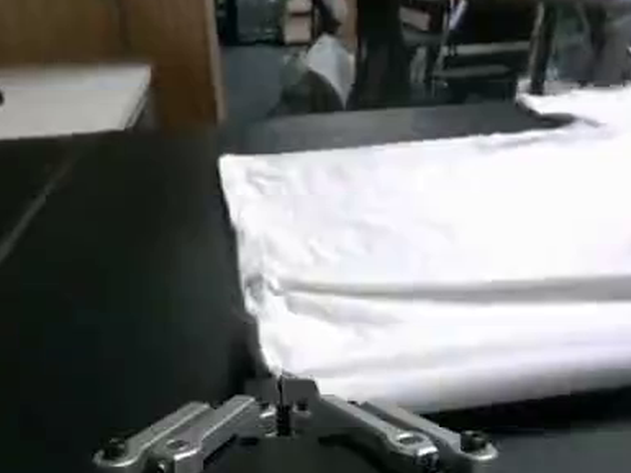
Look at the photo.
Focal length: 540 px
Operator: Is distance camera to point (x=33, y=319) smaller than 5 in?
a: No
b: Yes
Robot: a: No
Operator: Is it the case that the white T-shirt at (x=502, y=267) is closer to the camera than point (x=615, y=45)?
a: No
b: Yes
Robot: b: Yes
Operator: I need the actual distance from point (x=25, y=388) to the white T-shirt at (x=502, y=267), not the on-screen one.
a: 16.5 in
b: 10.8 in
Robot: b: 10.8 in
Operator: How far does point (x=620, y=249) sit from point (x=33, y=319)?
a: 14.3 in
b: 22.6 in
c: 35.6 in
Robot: a: 14.3 in
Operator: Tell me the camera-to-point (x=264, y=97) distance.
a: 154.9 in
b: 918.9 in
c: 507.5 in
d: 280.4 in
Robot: a: 154.9 in
